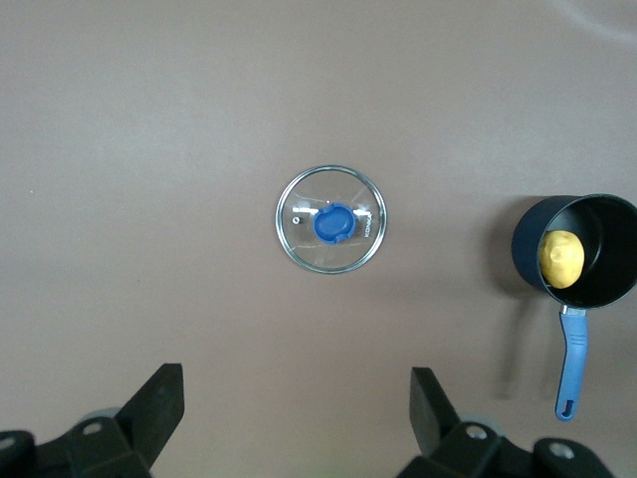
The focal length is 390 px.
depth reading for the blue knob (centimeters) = 56.9
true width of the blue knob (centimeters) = 6.4
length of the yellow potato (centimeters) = 8.7
